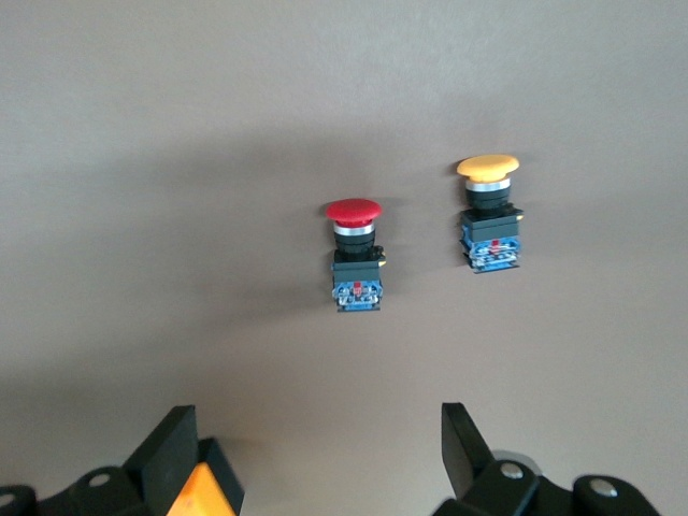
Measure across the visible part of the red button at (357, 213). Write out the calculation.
Actual size: about 3.7 cm
Edge pixels: (326, 213), (381, 213)
Apparent size = 381 - 326 = 55 px
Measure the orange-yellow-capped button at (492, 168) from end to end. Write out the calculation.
Actual size: about 3.8 cm
Edge pixels: (457, 168), (517, 168)
Apparent size = 517 - 457 = 60 px
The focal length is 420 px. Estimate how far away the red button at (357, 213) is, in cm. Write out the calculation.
Depth = focal length * actual size / apparent size = 420 * 3.7 / 55 = 28.3 cm
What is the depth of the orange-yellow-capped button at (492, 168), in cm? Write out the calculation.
Depth = focal length * actual size / apparent size = 420 * 3.8 / 60 = 26.6 cm
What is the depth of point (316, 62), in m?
0.27
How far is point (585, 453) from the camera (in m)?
0.39
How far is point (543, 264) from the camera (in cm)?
32.1
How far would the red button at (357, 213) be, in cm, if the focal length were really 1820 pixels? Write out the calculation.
Depth = focal length * actual size / apparent size = 1820 * 3.7 / 55 = 122.4 cm
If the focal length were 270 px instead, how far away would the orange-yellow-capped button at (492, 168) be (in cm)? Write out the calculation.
Depth = focal length * actual size / apparent size = 270 * 3.8 / 60 = 17.1 cm
